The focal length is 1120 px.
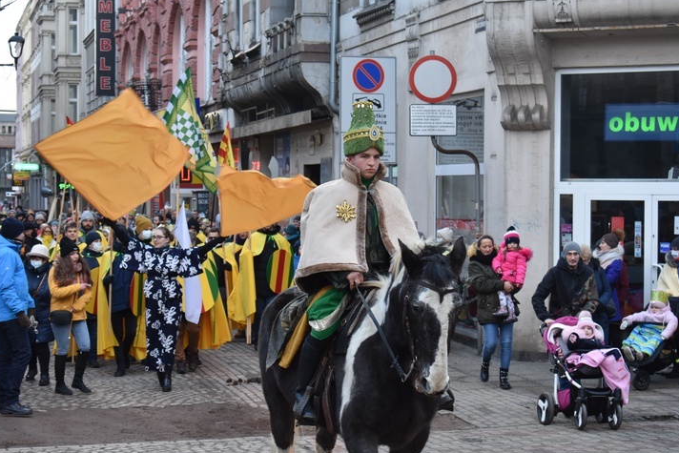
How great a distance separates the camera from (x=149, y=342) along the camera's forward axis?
1270 centimetres

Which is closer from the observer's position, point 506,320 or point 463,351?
point 506,320

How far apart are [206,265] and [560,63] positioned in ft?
17.2

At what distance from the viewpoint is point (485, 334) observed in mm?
12498

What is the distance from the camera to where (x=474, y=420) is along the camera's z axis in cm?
1061

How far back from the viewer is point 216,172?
1502 cm

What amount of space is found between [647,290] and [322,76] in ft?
31.1

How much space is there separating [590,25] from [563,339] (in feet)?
15.5

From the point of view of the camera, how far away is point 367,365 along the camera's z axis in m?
6.09

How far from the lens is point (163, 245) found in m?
12.9

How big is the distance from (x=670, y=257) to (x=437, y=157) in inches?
193

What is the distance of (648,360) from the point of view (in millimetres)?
12374

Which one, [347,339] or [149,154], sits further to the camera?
[149,154]

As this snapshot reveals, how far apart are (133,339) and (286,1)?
12.7m

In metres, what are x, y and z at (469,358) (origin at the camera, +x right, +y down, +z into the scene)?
(1.72, 1.74, 14.85)

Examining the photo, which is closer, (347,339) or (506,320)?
(347,339)

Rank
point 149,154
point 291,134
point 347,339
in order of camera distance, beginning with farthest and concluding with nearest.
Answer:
point 291,134, point 149,154, point 347,339

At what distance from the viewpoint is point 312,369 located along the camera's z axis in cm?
659

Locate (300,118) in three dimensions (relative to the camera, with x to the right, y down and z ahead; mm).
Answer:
(-796, -2220, 23173)

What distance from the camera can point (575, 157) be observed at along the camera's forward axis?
573 inches

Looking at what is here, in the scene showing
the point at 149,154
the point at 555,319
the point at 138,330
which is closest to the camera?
the point at 149,154

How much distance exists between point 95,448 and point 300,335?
3.16m

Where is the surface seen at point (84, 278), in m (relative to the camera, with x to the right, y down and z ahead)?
(-2.86, 0.59, 12.62)
